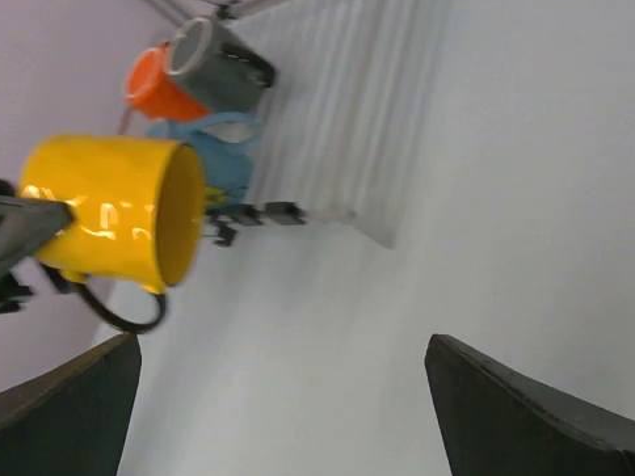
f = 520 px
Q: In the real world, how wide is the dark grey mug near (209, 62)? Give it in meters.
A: 0.079 meters.
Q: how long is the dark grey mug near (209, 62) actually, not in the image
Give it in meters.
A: 0.117 meters.
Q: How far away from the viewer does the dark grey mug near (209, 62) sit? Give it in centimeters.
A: 53.9 centimeters.
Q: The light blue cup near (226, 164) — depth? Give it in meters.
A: 0.535 meters.
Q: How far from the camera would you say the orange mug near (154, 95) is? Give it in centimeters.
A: 59.9 centimeters.
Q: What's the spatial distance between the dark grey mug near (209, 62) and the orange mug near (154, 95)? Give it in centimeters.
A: 9.6 centimeters.
